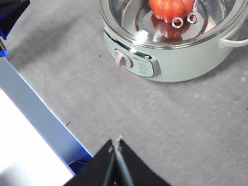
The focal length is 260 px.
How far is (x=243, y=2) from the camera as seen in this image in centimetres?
38.8

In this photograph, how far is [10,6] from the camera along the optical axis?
457 millimetres

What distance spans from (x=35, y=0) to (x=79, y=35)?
174 mm

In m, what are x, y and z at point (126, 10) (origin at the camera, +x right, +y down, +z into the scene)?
(0.006, -0.166, 0.526)

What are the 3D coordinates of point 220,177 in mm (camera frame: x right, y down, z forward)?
(156, 137, 427)

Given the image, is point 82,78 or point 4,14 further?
point 82,78

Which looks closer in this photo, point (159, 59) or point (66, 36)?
point (159, 59)

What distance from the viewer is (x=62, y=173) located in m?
0.473

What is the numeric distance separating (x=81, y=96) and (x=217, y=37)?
0.280 meters

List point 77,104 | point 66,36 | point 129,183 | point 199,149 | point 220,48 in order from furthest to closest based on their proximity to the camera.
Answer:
point 66,36, point 77,104, point 199,149, point 220,48, point 129,183

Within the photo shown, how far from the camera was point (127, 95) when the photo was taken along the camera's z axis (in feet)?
1.679

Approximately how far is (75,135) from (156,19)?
0.898ft

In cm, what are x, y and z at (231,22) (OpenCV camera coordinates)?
(15.2, -10.0, 37.7)

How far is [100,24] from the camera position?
0.590m

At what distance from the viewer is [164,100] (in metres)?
0.494

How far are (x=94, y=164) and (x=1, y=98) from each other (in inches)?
20.57

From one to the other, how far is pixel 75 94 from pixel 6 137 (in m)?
0.163

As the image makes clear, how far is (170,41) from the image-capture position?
51.3 centimetres

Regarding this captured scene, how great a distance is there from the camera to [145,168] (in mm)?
98

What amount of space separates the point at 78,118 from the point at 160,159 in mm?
176

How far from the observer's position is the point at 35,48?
0.596 metres

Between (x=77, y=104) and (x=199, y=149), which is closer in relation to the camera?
(x=199, y=149)

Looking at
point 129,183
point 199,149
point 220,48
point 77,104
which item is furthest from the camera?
point 77,104
